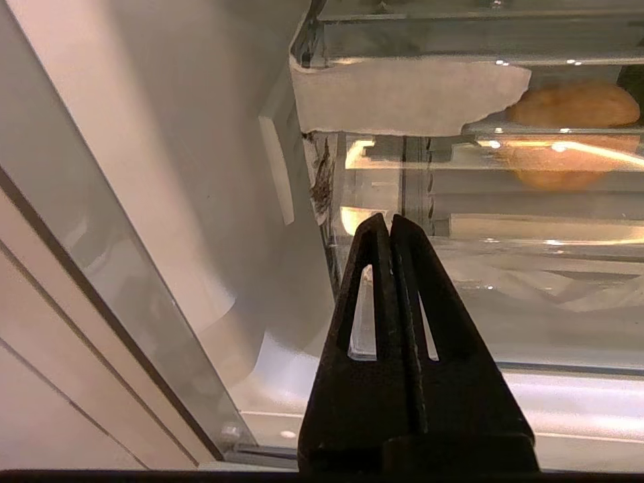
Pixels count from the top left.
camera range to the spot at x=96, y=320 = 9 inches.
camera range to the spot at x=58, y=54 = 4 inches.
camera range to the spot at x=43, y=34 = 4 inches.
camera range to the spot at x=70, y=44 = 4 inches.
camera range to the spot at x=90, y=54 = 4 inches.
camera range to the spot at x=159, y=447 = 14 inches.
